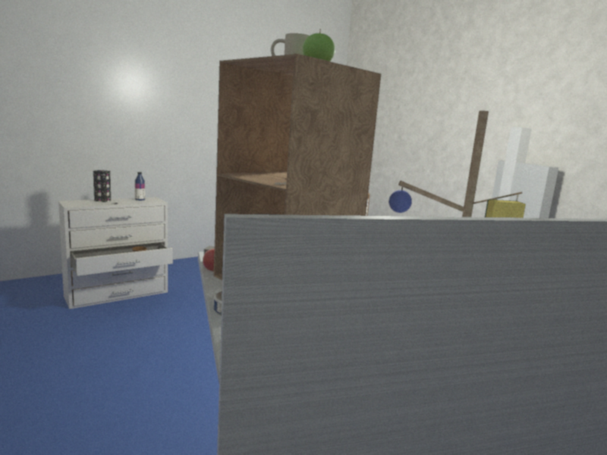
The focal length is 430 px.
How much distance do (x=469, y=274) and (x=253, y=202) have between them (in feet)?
2.277

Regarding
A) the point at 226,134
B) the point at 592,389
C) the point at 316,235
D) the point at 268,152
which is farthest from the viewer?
the point at 268,152

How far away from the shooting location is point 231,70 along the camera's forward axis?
111.1 centimetres

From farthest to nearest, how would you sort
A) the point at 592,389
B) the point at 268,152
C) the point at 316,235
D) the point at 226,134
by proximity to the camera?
the point at 268,152, the point at 226,134, the point at 592,389, the point at 316,235

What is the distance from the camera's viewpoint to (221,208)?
1.183 meters

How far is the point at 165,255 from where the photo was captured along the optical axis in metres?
2.793

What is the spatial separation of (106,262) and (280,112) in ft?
5.946

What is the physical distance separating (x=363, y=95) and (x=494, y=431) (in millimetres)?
795

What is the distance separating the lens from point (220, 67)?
1088 mm

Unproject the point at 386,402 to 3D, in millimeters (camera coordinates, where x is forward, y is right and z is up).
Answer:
(745, 143, -301)

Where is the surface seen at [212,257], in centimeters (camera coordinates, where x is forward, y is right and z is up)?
(122.5, -25.9, -8.5)

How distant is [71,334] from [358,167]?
202.6 cm

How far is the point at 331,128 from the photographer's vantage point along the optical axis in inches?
40.28

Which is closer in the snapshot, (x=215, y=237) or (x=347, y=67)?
(x=347, y=67)

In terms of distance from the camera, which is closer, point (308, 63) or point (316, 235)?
point (316, 235)

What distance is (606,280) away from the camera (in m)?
0.824

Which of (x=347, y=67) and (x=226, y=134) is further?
(x=226, y=134)

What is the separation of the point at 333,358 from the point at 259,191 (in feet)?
2.218

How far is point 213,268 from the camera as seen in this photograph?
1.232m

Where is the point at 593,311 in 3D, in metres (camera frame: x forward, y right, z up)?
(0.834, 0.559, -0.162)

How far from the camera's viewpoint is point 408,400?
758 mm

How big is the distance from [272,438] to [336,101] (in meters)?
0.721

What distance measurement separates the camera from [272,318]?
2.120ft
